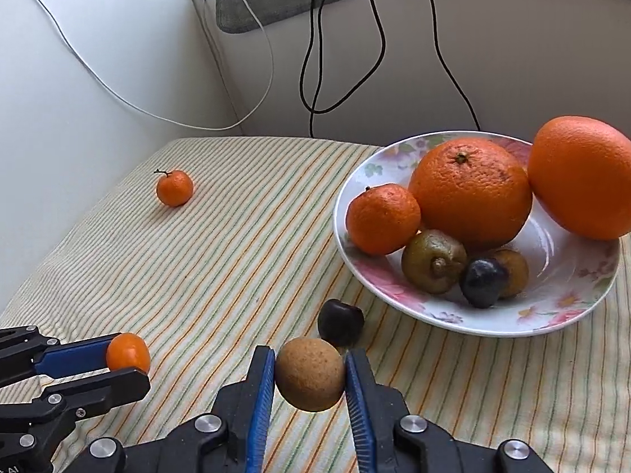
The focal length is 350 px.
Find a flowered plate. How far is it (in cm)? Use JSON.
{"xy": [579, 298], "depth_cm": 12.9}
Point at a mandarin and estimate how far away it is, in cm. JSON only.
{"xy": [382, 219], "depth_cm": 16.3}
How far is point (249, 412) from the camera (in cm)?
8.5
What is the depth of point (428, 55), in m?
0.334
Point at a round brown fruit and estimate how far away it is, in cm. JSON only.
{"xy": [310, 374], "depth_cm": 10.9}
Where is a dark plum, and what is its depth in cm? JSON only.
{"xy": [340, 320], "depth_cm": 17.5}
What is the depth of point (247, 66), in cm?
47.6
